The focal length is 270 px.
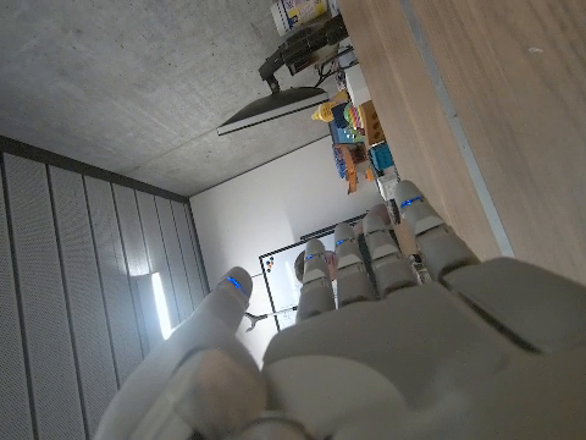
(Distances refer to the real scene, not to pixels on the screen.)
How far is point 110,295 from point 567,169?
1885mm

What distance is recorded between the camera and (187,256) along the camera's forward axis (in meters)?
2.31

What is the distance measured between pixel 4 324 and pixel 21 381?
0.743 ft

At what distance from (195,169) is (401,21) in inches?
82.89

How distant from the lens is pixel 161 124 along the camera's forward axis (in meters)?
1.56

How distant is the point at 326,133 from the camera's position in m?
2.32

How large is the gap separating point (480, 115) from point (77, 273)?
5.863 feet

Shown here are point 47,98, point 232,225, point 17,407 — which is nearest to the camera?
point 17,407

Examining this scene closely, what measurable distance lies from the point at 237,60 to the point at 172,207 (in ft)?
4.73

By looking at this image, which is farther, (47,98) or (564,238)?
(47,98)

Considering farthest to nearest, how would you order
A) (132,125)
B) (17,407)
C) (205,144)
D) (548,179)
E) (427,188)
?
(205,144) > (132,125) > (17,407) > (427,188) > (548,179)

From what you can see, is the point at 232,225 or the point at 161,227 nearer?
the point at 161,227

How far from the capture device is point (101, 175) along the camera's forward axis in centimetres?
175.7

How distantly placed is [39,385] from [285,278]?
55.96 inches

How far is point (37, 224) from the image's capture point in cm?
128.5

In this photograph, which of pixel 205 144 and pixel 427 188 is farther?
pixel 205 144

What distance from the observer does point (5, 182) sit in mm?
1216

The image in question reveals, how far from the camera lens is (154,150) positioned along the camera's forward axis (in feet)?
5.86

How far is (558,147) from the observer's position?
0.15 metres

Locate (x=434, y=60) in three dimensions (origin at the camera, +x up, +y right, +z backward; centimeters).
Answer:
(12.8, 12.3, -25.0)

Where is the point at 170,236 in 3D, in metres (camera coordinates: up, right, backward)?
(-0.128, -1.020, -2.190)

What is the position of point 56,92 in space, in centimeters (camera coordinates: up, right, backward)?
(50.8, -102.9, -115.4)

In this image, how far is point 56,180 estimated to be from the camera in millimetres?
1457
